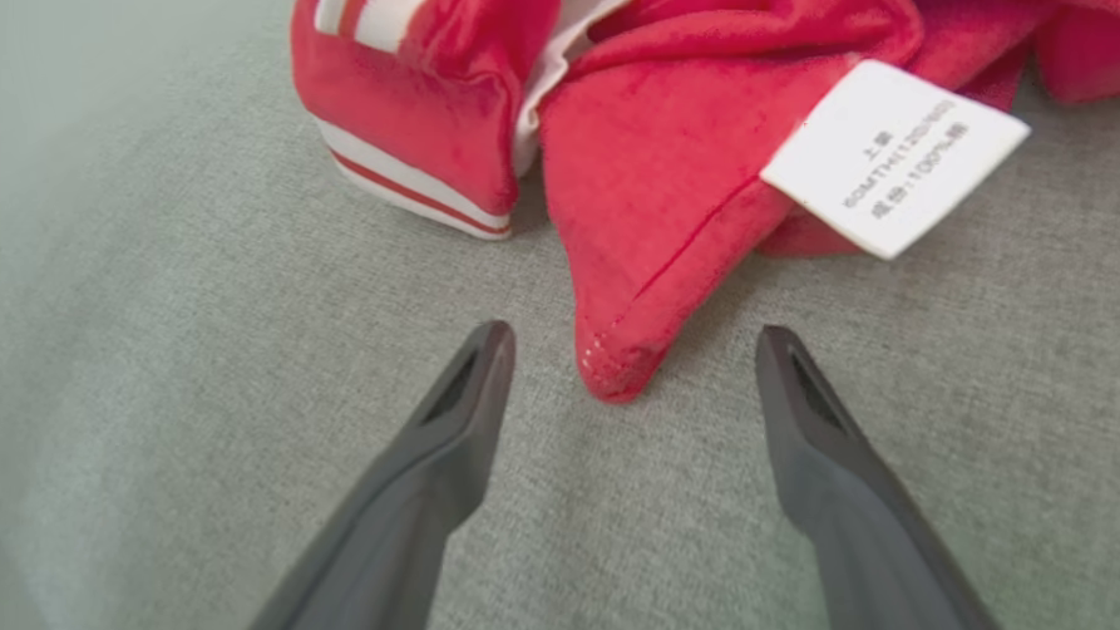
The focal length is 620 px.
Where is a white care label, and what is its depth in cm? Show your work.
Location: (897, 144)
Opposite edges: (831, 226), (947, 90)
Apparent size = sqrt((947 - 831)^2 + (226 - 90)^2) = 179 px
Real size ≈ 2.9 cm
Distance from the camera = focal length * real size / apparent size = 620 * 2.9 / 179 = 10.0 cm
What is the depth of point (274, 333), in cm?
16.7
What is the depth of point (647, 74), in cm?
13.1
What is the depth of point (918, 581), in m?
0.065
